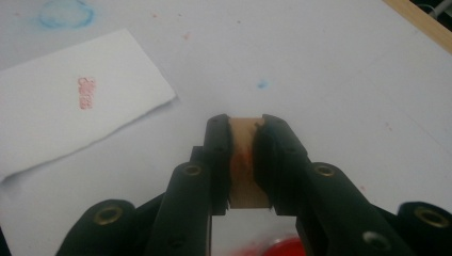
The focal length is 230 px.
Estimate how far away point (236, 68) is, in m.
0.23
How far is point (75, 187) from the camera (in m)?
0.16
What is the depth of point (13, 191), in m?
0.15
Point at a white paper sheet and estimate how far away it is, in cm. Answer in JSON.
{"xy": [63, 117], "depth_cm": 18.2}
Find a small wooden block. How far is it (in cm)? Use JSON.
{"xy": [244, 160], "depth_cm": 9.7}
